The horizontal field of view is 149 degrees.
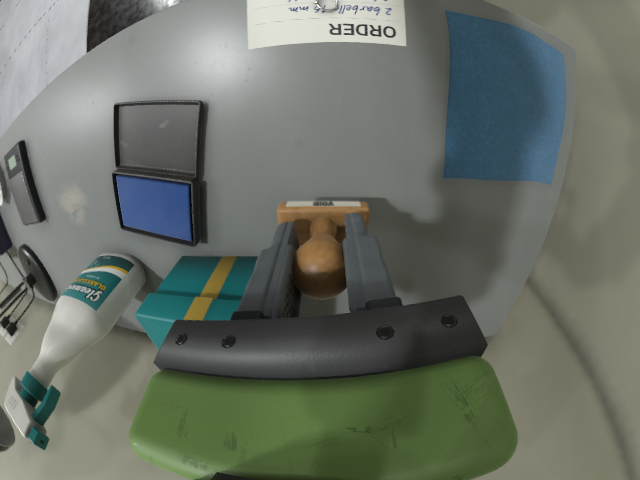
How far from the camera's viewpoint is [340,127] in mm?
185

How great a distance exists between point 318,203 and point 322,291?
0.229 feet

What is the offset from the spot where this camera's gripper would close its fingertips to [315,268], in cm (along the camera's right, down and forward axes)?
(-0.4, 1.5, -4.1)

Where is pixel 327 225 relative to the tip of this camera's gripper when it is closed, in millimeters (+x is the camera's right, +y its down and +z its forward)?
(3, -7, -1)

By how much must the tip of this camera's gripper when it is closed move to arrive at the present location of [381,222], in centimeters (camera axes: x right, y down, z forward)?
(5.7, -1.5, 7.6)

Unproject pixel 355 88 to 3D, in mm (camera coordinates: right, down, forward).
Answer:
(28, -120, 168)

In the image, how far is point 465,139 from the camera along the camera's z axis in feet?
0.59

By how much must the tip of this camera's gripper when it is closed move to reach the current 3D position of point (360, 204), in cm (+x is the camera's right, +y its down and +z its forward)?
(2.6, -2.2, 0.8)

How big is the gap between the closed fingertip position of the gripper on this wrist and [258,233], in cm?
10.7

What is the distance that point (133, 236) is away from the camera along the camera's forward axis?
24.7cm

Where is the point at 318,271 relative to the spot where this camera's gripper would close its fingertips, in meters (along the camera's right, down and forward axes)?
(-0.002, 0.016, -0.041)

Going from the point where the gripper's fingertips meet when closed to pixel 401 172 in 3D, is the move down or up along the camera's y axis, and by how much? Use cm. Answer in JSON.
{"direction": "up", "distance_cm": 5.8}

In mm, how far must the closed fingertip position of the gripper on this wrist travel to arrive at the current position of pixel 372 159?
91

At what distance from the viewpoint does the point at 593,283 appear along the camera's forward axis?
24.7 centimetres

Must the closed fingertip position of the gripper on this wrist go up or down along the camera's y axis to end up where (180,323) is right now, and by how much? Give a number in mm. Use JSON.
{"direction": "down", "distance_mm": 30}

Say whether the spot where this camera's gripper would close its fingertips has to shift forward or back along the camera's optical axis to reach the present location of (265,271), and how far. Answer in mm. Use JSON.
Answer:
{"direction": "back", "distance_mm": 47}

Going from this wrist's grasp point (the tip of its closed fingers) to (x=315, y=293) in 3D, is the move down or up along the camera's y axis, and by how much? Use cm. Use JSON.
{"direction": "down", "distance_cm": 2.8}

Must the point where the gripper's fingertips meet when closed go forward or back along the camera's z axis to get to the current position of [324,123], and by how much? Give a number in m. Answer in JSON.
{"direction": "forward", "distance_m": 0.031}

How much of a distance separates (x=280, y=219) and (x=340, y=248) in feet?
0.19
